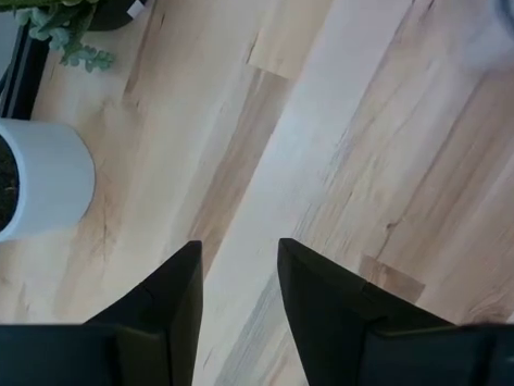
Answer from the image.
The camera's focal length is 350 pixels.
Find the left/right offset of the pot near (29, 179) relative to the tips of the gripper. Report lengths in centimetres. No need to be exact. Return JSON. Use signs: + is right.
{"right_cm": -14}

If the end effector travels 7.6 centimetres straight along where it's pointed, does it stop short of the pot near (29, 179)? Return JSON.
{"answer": true}

